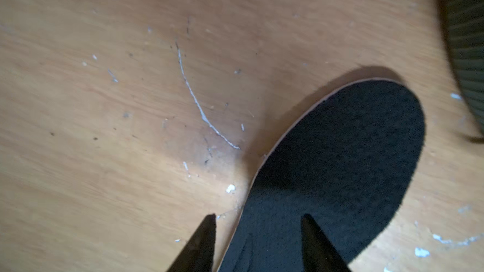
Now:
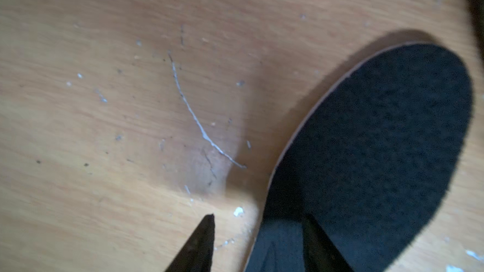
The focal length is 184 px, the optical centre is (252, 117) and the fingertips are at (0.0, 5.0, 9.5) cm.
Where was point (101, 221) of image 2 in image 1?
[105, 191]
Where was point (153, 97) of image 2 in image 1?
[160, 80]
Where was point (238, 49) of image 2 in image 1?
[237, 41]
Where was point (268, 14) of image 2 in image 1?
[265, 11]
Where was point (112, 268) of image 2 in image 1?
[113, 236]
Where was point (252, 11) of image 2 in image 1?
[251, 8]
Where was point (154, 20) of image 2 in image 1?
[164, 11]
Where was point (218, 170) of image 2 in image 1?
[214, 149]
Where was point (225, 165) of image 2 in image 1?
[221, 145]
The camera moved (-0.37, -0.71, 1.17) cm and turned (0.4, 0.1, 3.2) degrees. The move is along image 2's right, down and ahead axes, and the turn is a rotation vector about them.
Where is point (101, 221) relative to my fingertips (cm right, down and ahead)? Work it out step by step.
Same point in image 1: (105, 191)
Lens distortion: small
With the camera's turn undone = (105, 191) rotated by (-0.4, -0.1, -3.2) degrees = (108, 201)
Disparity in y = 201 - 221 = -20 px
Pixels from centre = 201 - 117 = 84 px
Depth = (focal length · move down - pixels from centre · move ahead) / disparity = (184 · (-0.71) - 84 · 1.17) / (-20) = (-130.64 - 98.28) / (-20) = -228.92 / (-20) = 11.4 cm
Right of the camera ≈ -9.4 cm
Down from the camera ≈ 6.0 cm
Offset = (right, down, depth) - fingertips = (-9.4, 6.0, 11.4) - (0.0, 5.0, 9.5) = (-9.4, 1.0, 1.9) cm
Between the fingers? no
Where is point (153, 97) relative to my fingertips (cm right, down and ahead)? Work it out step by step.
Same point in image 1: (160, 80)
Lens distortion: small, but non-square pixels can throw off triangulation
Estimated depth ≈ 9.9 cm
Right of the camera = (x - centre x) · depth / focal length = (153 - 252) · 9.9 / 184 = -5.3 cm
Down from the camera = (y - centre y) · depth / focal length = (97 - 117) · 9.9 / 184 = -1.1 cm
Offset = (right, down, depth) - fingertips = (-5.3, -1.1, 9.9) - (0.0, 5.0, 9.5) = (-5.3, -6.1, 0.4) cm
Between the fingers? no
